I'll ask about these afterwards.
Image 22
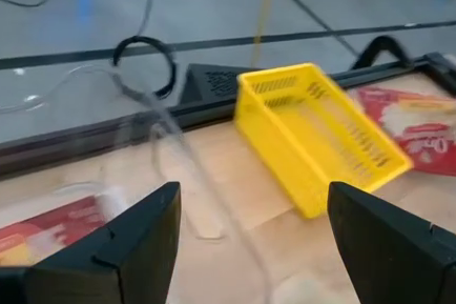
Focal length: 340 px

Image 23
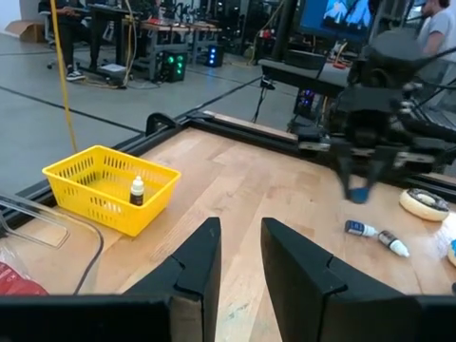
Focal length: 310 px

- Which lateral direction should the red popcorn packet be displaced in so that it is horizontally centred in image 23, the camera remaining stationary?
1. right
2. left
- 1
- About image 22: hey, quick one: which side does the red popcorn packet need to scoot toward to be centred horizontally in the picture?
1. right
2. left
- 2
